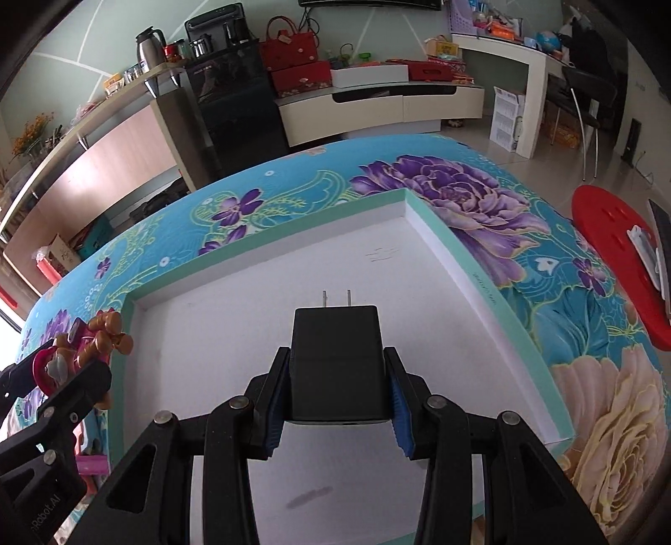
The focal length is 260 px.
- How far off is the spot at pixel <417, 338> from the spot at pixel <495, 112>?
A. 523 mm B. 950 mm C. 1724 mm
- C
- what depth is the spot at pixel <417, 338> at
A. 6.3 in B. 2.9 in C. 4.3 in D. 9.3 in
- A
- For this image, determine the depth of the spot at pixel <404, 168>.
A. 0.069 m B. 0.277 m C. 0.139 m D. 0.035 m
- B
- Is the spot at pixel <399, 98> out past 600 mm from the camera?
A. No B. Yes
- B
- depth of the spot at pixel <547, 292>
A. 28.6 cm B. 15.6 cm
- B
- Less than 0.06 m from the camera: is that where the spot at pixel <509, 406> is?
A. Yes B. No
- B
